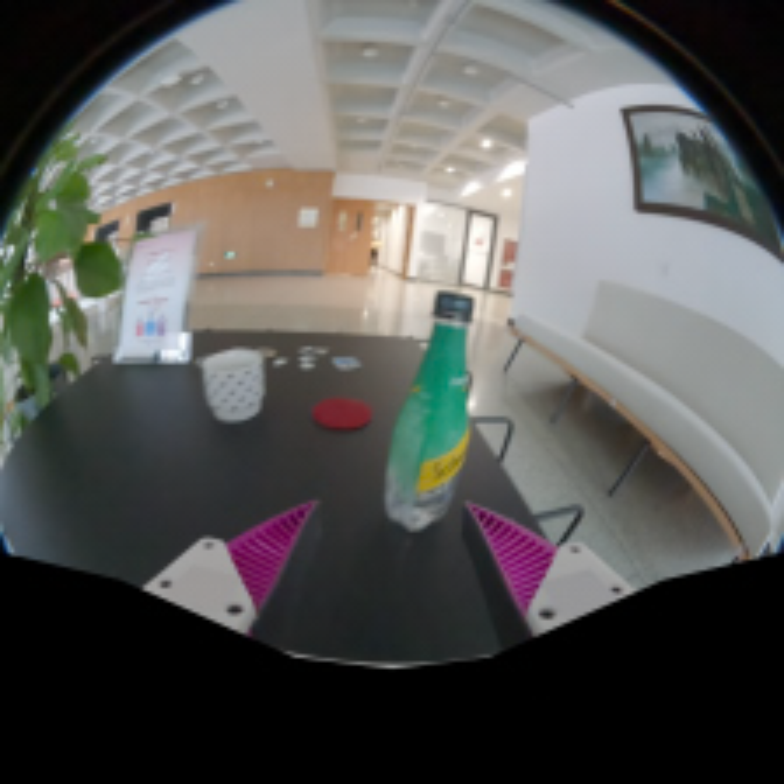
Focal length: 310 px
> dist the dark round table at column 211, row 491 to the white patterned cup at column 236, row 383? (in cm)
approx 15.7 cm
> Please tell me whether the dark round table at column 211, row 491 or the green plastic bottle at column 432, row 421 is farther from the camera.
The dark round table.
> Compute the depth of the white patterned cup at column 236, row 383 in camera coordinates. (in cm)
37.3 cm from the camera.
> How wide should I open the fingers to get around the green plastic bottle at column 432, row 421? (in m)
I'd estimate 0.052 m.
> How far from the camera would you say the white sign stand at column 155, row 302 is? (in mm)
It's roughly 525 mm from the lens.
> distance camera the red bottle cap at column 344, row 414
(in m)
Roughly 0.457 m from the viewpoint.
